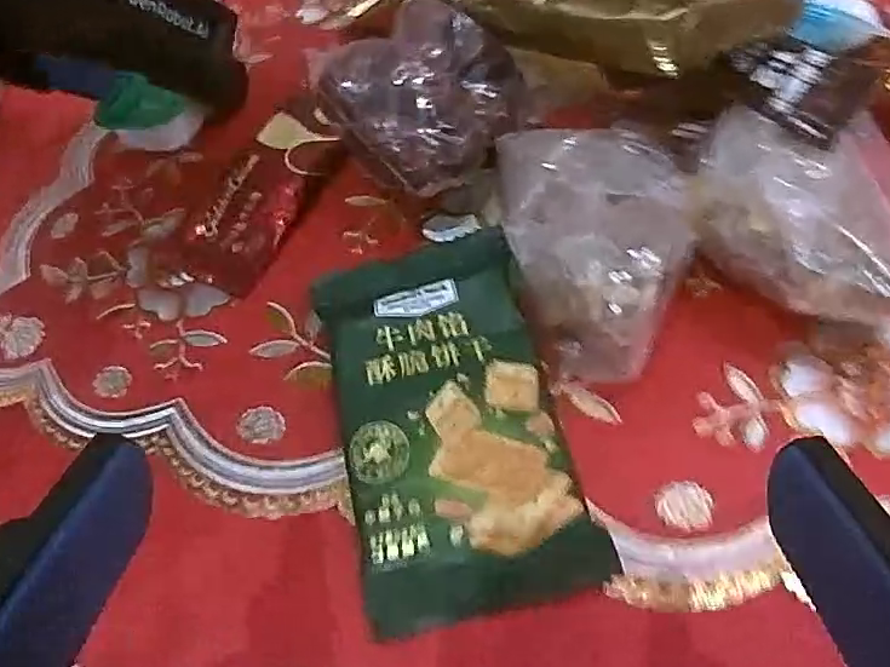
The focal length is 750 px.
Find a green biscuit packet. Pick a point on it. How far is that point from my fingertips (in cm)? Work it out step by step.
Where the fingertips would meet: pixel (461, 430), depth ~ 12.9 cm
Green biscuit packet: pixel (466, 499), depth ~ 15.1 cm
Forward = object depth - fingertip depth = 15.1 - 12.9 = 2.2 cm
Right of the fingertips ~ 0.1 cm
Down from the fingertips ~ 2.2 cm
Total distance = sqrt(forward**2 + right**2 + down**2) = sqrt(2.2**2 + 0.1**2 + 2.2**2) = 3.1 cm
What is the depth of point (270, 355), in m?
0.19
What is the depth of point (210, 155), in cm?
25.1
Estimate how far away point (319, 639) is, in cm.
14.1
